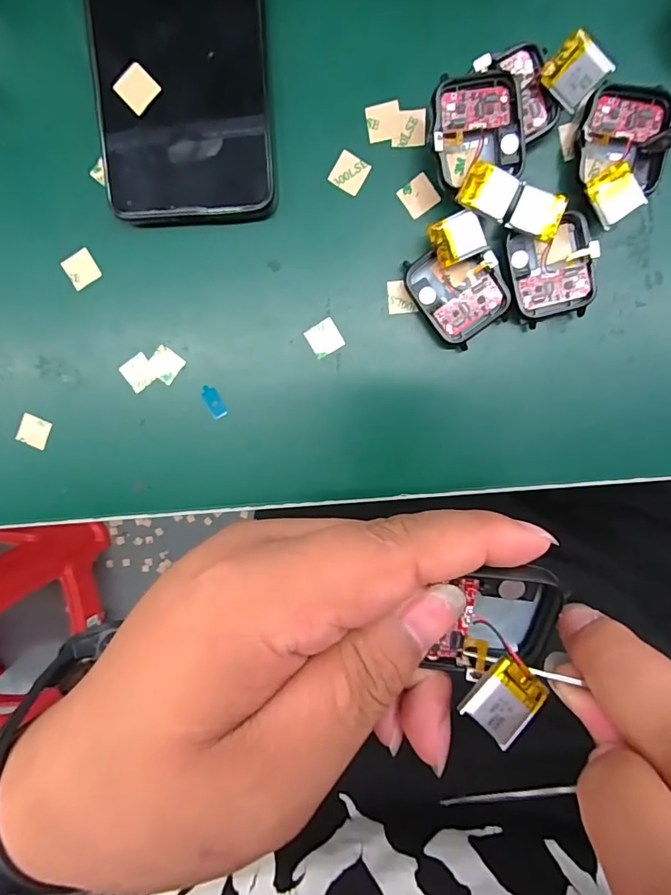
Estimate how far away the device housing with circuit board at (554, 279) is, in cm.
21.4
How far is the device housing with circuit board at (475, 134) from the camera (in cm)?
19.8
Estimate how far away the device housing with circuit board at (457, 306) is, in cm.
21.6
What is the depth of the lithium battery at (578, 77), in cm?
18.6
